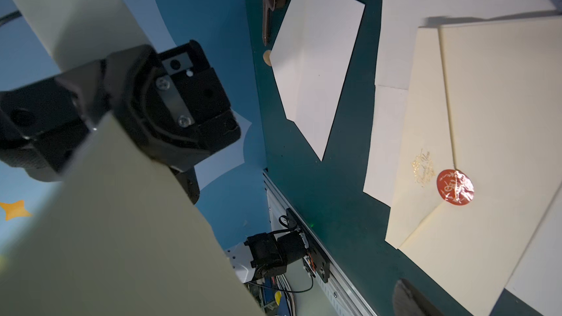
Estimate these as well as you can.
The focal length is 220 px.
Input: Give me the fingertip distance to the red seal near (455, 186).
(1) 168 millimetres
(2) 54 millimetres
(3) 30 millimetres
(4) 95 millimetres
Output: 1
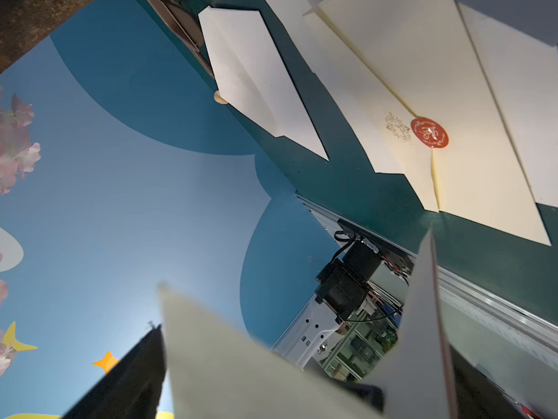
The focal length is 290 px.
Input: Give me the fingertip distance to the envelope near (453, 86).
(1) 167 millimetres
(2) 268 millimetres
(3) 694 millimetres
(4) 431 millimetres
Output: 1
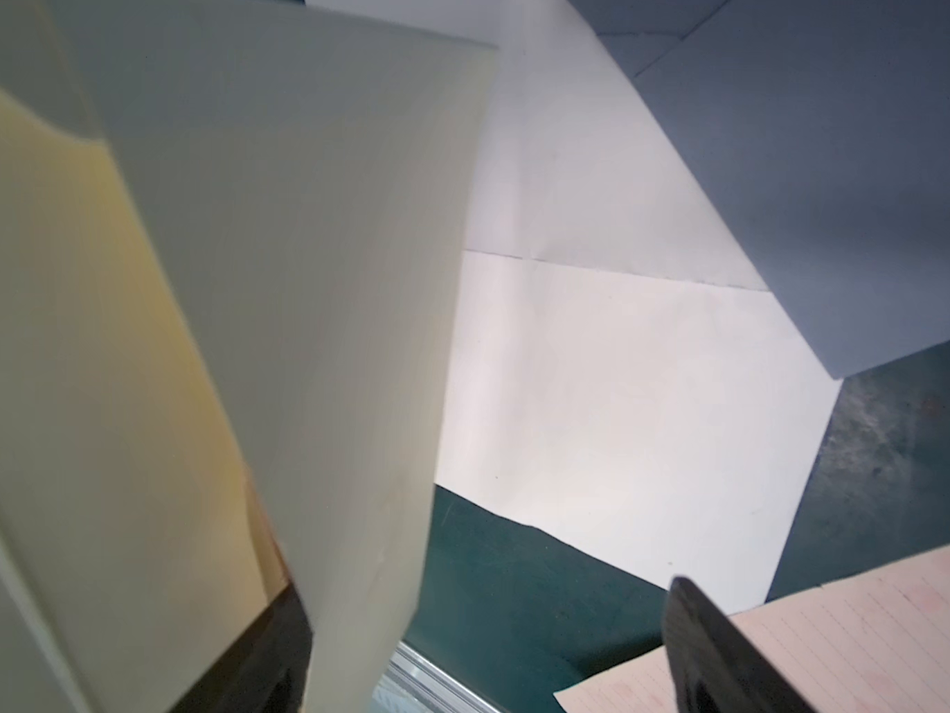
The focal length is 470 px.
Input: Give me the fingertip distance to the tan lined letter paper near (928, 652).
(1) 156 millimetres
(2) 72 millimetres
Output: 1
